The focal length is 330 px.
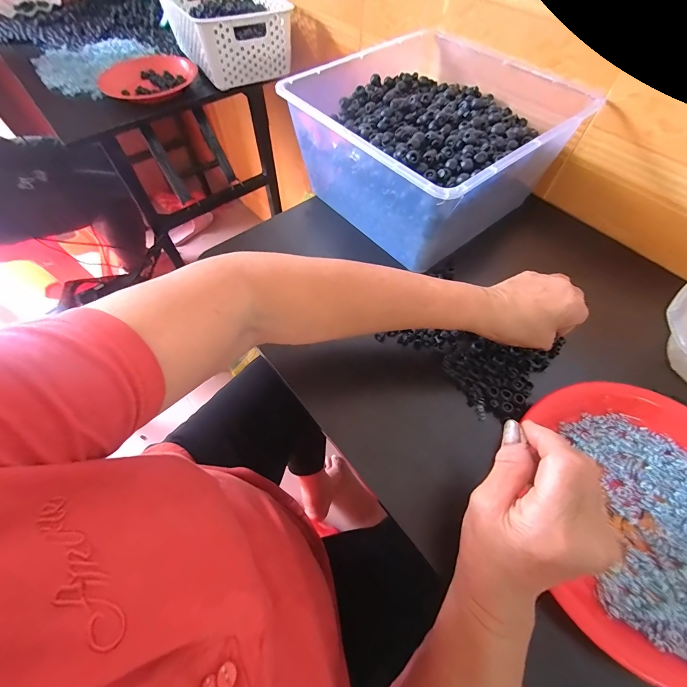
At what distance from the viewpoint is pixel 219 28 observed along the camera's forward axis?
2.041 ft

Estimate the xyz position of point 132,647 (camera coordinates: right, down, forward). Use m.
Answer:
(-0.100, 0.144, 0.155)

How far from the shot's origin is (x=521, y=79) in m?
0.465

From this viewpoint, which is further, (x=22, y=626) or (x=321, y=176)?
(x=321, y=176)

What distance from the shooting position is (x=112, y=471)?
18.1 cm

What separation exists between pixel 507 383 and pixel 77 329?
1.219 ft

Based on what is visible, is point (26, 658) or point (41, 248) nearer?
point (26, 658)

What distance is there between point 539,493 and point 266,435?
439 mm

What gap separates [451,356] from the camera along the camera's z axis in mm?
375

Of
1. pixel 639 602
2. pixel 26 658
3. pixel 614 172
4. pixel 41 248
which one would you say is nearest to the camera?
pixel 26 658

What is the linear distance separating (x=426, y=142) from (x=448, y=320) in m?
0.225

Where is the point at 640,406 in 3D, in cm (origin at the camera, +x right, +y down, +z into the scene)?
(29.9, 6.3, 32.9)

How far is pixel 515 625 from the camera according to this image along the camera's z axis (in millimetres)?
213

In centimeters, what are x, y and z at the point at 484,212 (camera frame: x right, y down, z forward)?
(18.9, -17.5, 43.6)

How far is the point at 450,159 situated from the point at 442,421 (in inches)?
12.21

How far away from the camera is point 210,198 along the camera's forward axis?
905 mm

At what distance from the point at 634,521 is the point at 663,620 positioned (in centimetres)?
6.8

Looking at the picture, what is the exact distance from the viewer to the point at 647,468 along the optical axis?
309 millimetres

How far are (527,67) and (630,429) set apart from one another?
18.88 inches

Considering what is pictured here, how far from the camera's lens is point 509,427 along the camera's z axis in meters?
0.247

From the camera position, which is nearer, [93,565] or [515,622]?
[93,565]

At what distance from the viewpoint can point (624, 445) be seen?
320mm

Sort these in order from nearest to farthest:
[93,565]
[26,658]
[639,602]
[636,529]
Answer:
[26,658] < [93,565] < [639,602] < [636,529]
